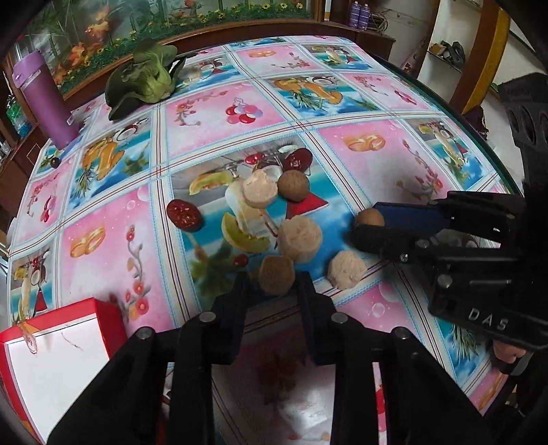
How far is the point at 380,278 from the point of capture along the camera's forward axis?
0.413 ft

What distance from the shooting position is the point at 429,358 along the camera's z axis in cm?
4.6

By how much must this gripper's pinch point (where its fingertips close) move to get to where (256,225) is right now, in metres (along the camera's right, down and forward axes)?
(-0.010, -0.035, 0.014)

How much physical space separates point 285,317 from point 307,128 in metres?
0.172

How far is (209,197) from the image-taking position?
15.5 cm

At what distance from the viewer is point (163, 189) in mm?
159

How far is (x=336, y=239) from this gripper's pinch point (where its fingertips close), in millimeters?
52

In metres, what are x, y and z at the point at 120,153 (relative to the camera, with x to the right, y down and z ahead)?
(-0.175, -0.083, 0.187)

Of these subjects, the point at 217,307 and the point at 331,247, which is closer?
the point at 217,307

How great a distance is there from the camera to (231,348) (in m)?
0.067

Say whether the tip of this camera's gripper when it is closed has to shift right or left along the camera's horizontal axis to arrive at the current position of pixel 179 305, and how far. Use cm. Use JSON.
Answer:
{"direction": "left", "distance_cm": 5.9}

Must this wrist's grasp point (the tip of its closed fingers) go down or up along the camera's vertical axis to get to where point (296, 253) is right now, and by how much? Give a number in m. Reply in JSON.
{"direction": "up", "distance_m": 0.019}

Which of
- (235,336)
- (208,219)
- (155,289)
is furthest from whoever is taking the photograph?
(208,219)

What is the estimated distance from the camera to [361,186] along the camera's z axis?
161 mm

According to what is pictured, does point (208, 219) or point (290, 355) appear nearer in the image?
point (290, 355)

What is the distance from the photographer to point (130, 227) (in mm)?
143

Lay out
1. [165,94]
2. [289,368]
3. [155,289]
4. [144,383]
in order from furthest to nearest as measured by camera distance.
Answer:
1. [165,94]
2. [155,289]
3. [289,368]
4. [144,383]

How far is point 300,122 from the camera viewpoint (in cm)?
19.9

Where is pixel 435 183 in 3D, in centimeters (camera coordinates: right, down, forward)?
(17.0, -4.4, 16.7)

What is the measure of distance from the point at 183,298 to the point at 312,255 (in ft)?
0.283

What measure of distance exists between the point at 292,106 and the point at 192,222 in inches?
6.90

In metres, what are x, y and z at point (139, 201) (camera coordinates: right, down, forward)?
(-0.113, -0.021, 0.154)

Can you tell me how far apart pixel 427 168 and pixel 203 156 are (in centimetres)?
23.0

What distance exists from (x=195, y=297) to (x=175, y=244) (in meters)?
0.041

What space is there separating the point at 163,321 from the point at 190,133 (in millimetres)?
177

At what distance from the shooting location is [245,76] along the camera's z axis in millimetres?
262

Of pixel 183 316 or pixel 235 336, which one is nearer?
pixel 235 336
